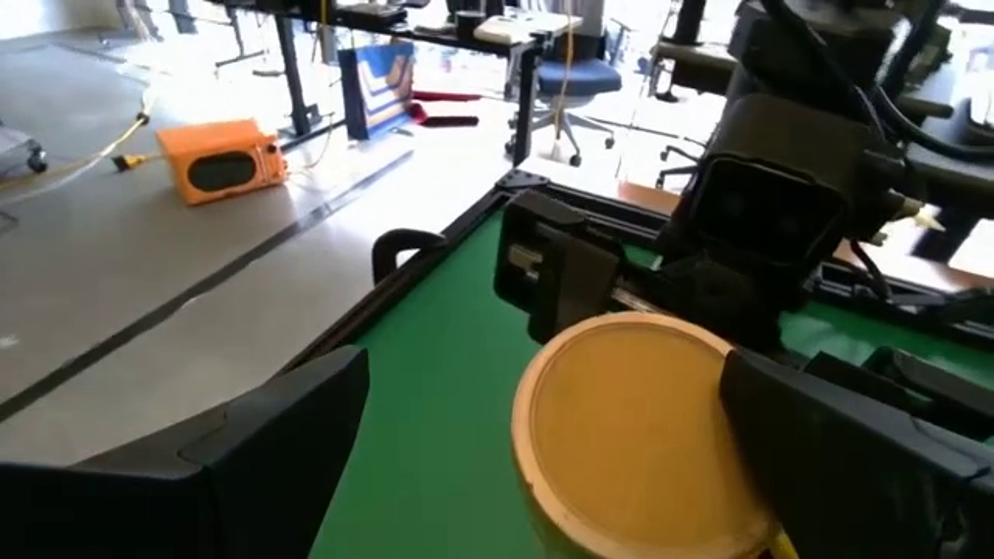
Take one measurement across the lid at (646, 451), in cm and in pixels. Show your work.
True span ≈ 4.2 cm
Edge pixels: (525, 487), (729, 427)
Span in the image = sqrt((729 - 525)^2 + (487 - 427)^2) = 213 px
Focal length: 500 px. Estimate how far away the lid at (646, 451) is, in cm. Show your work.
Depth = focal length * true span / span in the image = 500 * 4.2 / 213 = 9.9 cm
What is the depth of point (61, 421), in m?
1.328
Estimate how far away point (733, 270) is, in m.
0.186
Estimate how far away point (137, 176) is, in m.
2.428
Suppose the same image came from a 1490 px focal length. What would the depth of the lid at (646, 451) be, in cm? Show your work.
Depth = focal length * true span / span in the image = 1490 * 4.2 / 213 = 29.4 cm
